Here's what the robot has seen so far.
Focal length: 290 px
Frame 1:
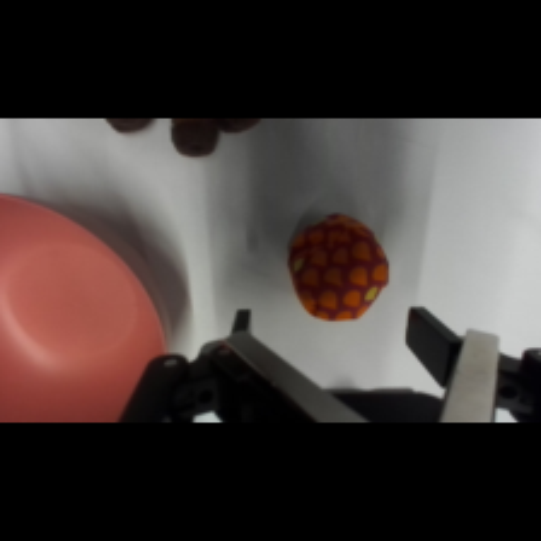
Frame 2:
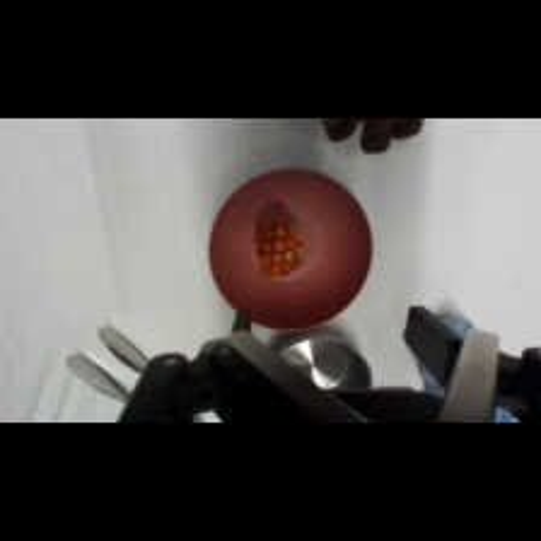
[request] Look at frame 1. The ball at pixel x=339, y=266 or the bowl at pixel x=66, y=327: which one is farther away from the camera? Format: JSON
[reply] {"answer": "bowl"}
